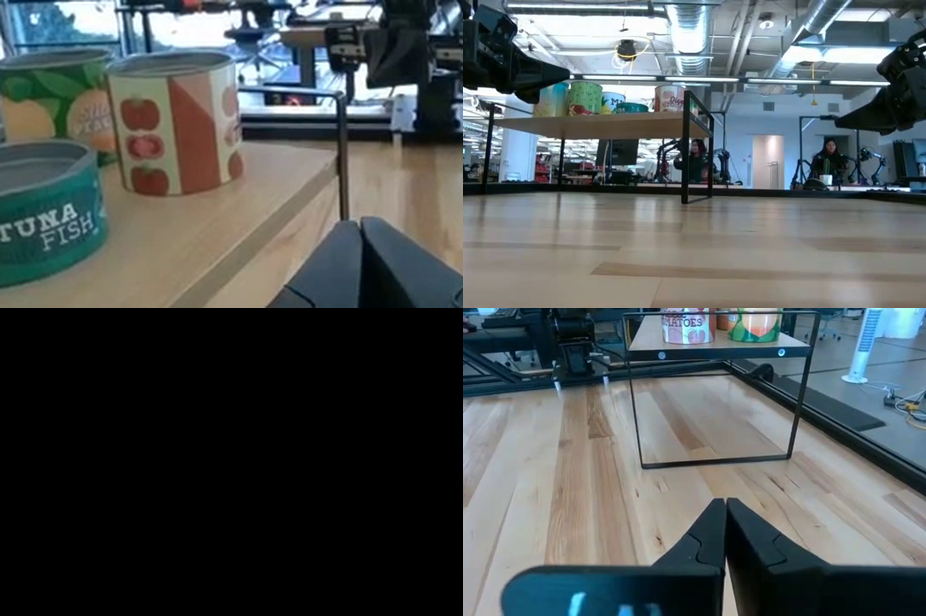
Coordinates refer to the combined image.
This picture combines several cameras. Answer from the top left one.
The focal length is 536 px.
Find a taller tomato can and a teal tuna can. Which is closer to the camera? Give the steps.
Taller tomato can: at (173, 120), depth ≈ 23.6 cm
Teal tuna can: at (7, 218), depth ≈ 17.3 cm
Depths: 17.3 < 23.6
Closer: teal tuna can
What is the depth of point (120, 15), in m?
4.065
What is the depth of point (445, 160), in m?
0.678
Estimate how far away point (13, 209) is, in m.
0.174
